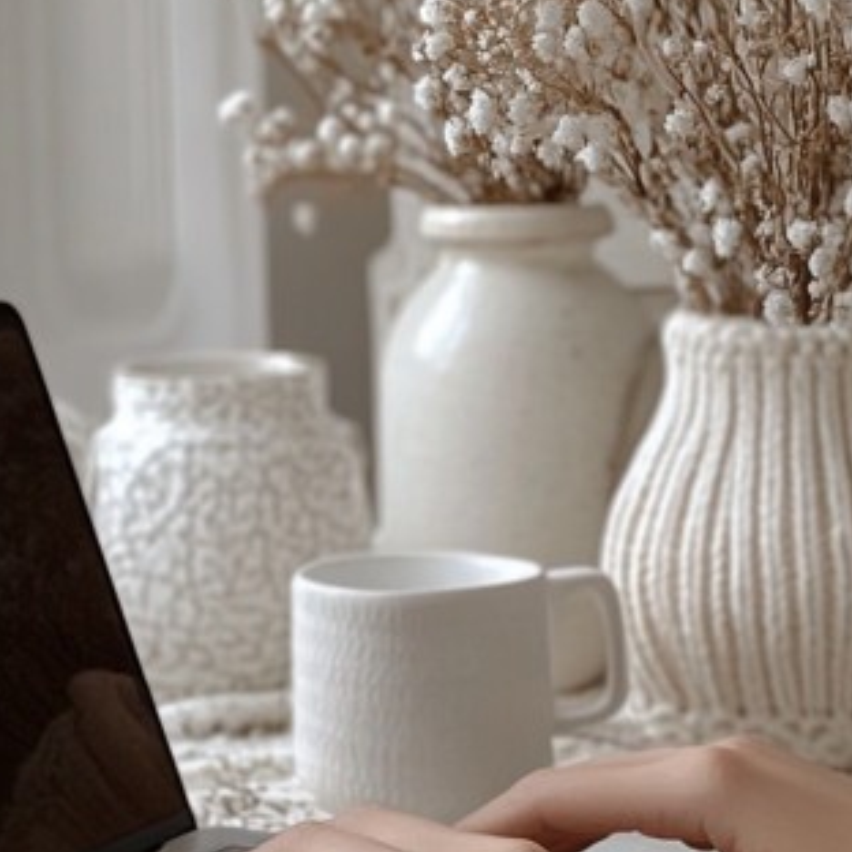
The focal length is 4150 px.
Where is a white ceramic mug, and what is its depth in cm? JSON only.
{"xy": [435, 675], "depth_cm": 144.9}
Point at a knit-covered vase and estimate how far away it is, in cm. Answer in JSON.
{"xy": [798, 536], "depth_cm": 156.3}
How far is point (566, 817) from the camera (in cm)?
134.9
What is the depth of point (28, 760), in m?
1.369
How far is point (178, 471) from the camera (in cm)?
164.9
